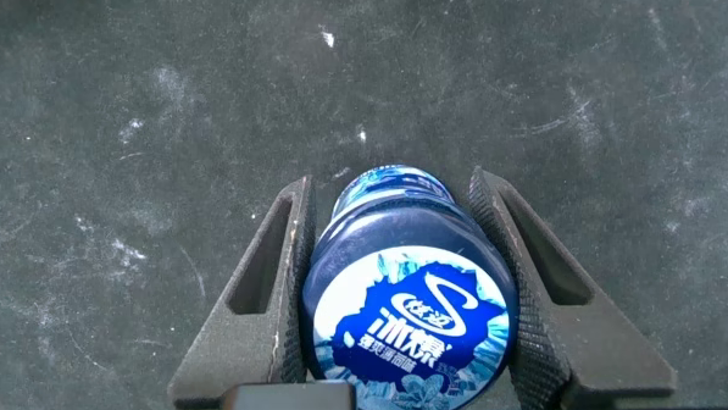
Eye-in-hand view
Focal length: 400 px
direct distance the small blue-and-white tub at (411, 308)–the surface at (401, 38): 4.0in
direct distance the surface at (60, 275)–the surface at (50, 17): 3.8in
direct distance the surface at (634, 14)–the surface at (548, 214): 3.0in
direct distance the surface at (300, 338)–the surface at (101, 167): 4.4in
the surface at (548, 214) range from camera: 6.0in
